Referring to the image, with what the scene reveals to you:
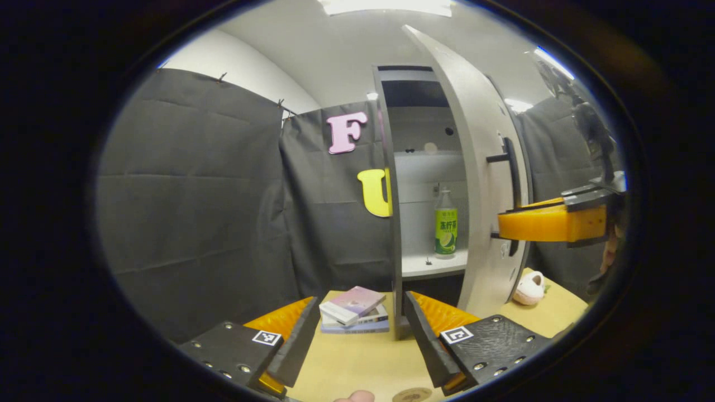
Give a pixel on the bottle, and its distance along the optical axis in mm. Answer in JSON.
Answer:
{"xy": [446, 230], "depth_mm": 439}

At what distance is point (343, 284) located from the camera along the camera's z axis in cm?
103.4

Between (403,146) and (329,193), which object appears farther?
(329,193)

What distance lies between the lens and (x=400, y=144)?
681 mm

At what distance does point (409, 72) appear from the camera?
38.4cm

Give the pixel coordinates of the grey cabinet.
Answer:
(391, 223)

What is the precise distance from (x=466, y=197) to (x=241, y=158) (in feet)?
3.794

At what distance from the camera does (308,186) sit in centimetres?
108.3

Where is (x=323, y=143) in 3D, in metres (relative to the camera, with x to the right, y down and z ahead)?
(-0.234, -0.474, 1.151)

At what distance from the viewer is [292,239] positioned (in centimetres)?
106.8

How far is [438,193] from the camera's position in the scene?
0.668 metres

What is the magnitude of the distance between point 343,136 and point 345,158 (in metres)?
0.190

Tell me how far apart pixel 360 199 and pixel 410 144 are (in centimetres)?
50.4

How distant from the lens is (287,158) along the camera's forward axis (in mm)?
1105

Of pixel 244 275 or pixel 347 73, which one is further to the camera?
pixel 347 73

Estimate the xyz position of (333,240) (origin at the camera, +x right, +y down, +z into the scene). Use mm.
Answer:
(-144, 250, 1046)

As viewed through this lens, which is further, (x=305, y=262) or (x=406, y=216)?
(x=305, y=262)

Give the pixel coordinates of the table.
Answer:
(357,363)

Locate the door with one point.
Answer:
(480,184)

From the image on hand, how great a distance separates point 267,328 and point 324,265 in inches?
40.84

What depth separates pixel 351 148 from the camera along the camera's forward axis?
111.9 cm
